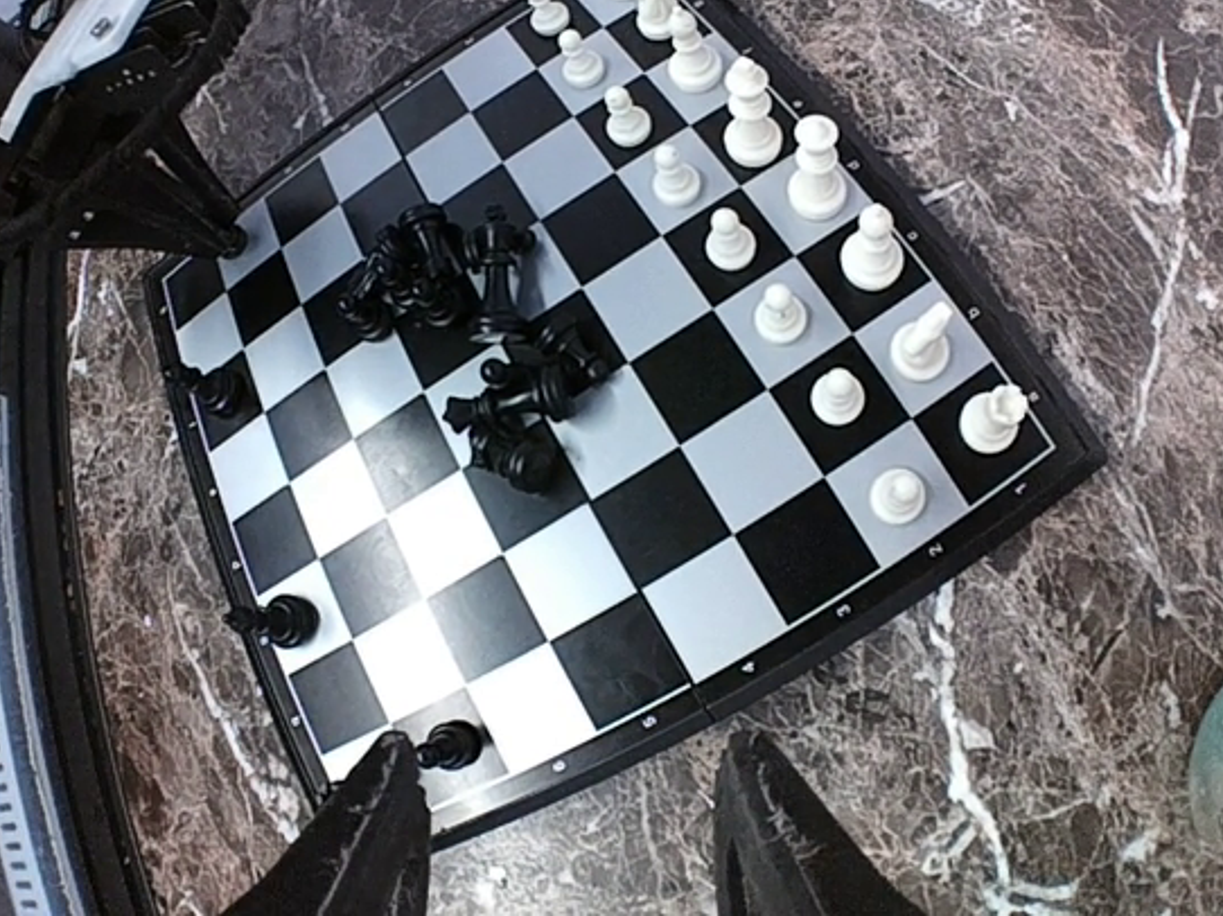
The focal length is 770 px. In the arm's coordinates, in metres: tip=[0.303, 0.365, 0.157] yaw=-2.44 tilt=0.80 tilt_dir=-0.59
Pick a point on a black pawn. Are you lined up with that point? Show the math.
Black pawn: at (289, 617)
Spot straight below the gripper: (693, 686)
Error right in the image ≈ -0.135 m
Error up in the image ≈ 0.018 m
Image right, in the arm's axes = (cos(yaw), sin(yaw)) = (cos(-2.44), sin(-2.44)) = (-0.764, -0.645)
Image up, in the arm's axes = (-sin(yaw), cos(yaw)) = (0.645, -0.764)
Move = error right · image right + error up · image up = -0.135 · (-0.764, -0.645) + 0.018 · (0.645, -0.764) = (0.115, 0.073) m
New position = tip + move = (0.303, 0.365) + (0.115, 0.073) = (0.418, 0.438) m
Distance to move = √(0.115² + 0.073²) = 0.136 m
Lined up (within 0.02 m)? 0.136 ≥ 0.02, so no
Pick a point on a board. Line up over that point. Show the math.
Board: at (707, 549)
Spot straight below the gripper: (693, 686)
Error right in the image ≈ 0.005 m
Error up in the image ≈ 0.042 m
Image right, in the arm's axes = (cos(yaw), sin(yaw)) = (cos(-2.44), sin(-2.44)) = (-0.764, -0.645)
Image up, in the arm's axes = (-sin(yaw), cos(yaw)) = (0.645, -0.764)
Move = error right · image right + error up · image up = 0.005 · (-0.764, -0.645) + 0.042 · (0.645, -0.764) = (0.023, -0.035) m
New position = tip + move = (0.303, 0.365) + (0.023, -0.035) = (0.326, 0.330) m
Distance to move = √(0.023² + (-0.035)²) = 0.042 m
Lined up before moving (within 0.02 m)? 0.042 ≥ 0.02, so no
